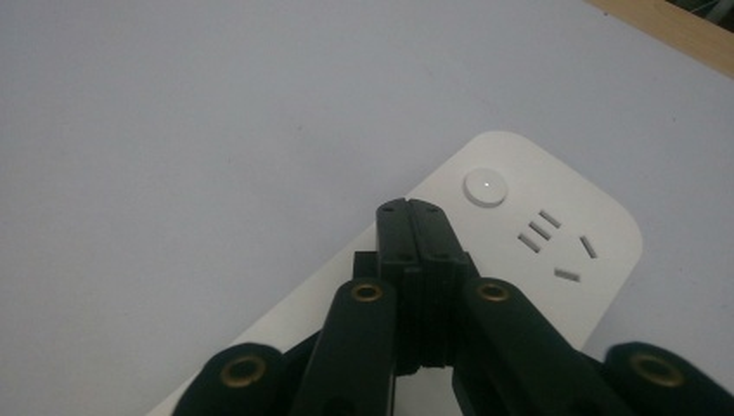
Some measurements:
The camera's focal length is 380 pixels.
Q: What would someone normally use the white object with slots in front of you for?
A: Plugging in electrical devices
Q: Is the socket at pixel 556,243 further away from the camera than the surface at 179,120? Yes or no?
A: no
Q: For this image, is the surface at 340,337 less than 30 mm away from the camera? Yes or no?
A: no
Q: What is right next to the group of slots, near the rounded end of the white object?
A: A round white button
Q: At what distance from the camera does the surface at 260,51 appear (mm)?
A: 206 mm
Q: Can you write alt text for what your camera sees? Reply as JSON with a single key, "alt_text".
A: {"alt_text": "A black robotic gripper with closed jaws above a white power strip lying on a pale grey surface."}
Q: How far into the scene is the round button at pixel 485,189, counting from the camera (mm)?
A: 127 mm
